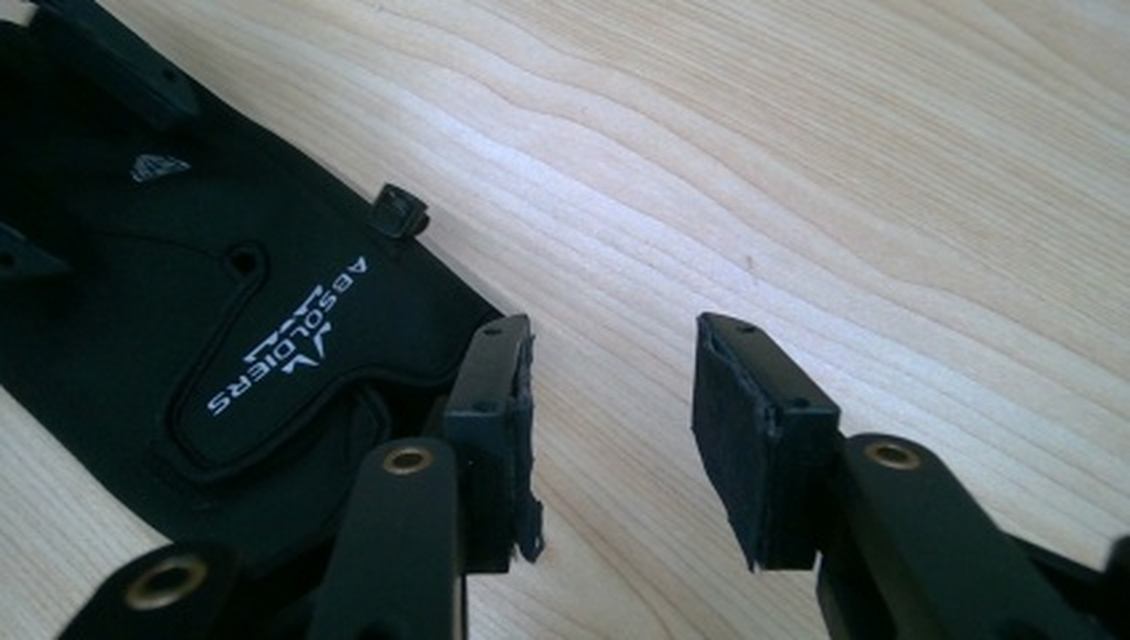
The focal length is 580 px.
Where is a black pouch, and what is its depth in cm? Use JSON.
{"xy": [241, 324], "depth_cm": 15.7}
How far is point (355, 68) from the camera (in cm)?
20.8
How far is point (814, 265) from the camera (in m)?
0.175
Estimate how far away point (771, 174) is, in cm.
18.6
